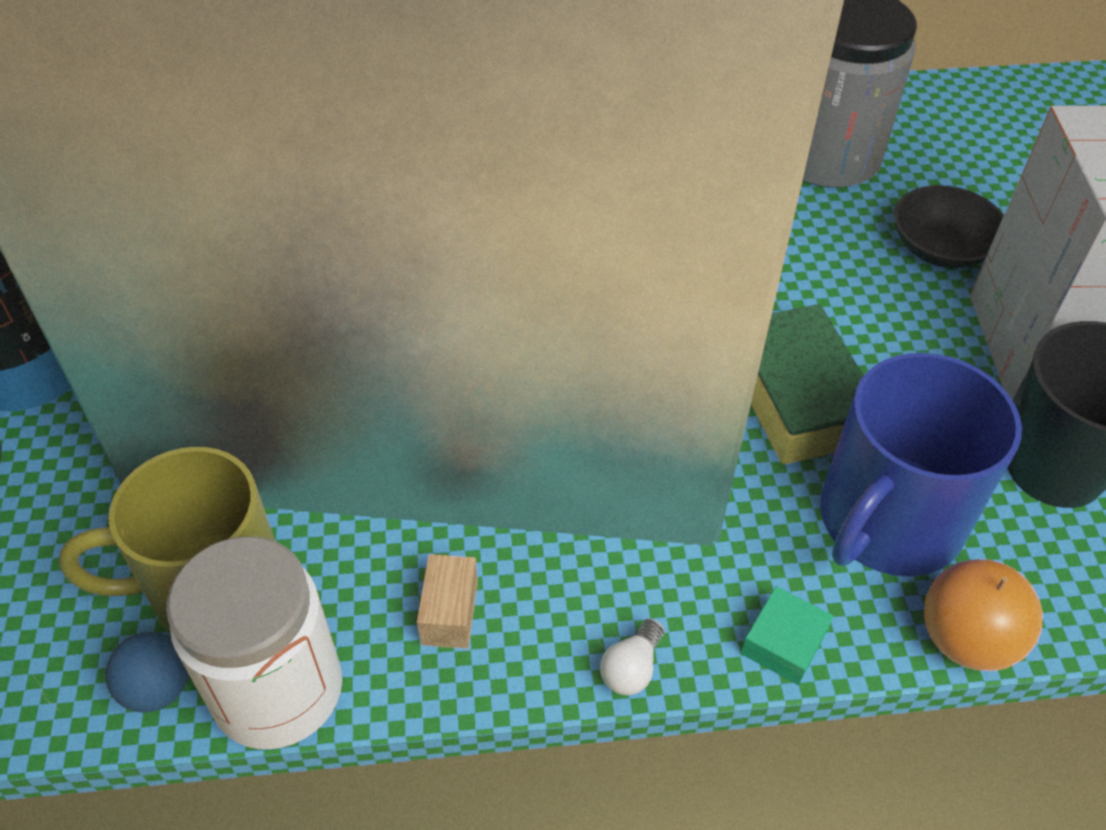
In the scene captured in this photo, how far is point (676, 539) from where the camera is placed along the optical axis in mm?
679

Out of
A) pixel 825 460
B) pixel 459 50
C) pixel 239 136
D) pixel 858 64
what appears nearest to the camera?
pixel 459 50

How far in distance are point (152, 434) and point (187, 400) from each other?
46 millimetres

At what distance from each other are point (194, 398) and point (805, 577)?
371mm

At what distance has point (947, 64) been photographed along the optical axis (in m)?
2.092

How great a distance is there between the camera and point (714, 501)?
644mm

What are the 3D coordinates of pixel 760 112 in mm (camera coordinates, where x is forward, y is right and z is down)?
(436, 82, -119)

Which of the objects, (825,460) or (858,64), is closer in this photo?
(825,460)

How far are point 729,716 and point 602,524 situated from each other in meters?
0.134

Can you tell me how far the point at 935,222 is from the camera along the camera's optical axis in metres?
0.862

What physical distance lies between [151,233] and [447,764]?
33.93 inches

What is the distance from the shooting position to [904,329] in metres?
0.797

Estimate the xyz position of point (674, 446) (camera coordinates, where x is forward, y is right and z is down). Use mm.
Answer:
(607, 67, 17)

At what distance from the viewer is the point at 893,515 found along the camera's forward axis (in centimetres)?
62.7

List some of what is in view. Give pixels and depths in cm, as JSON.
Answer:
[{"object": "ball", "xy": [146, 672], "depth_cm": 58.2}, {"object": "jar", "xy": [255, 641], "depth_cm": 51.8}]

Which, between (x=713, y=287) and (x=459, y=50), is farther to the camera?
(x=713, y=287)

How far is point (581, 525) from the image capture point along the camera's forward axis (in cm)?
67.7

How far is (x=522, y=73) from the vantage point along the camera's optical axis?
432 mm
